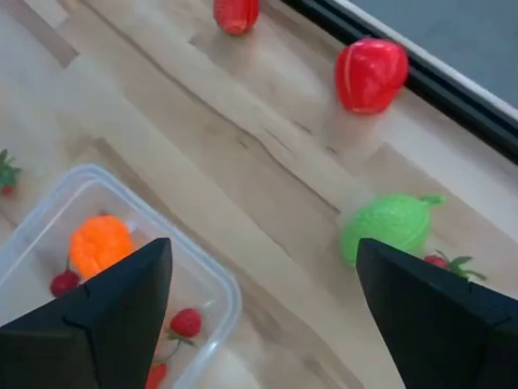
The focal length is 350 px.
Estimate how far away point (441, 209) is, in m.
0.289
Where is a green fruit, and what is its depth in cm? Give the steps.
Position in the image: (392, 220)
Opposite edges: (341, 235), (429, 221)
Size in pixels = √((429 − 341)² + (235 − 221)²) = 89 px
Physical size ≈ 6.3 cm
Depth = focal length × physical size / size in pixels = 350 × 6.3 / 89 = 24.8 cm
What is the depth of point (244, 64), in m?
0.351
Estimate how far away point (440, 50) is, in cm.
121.1
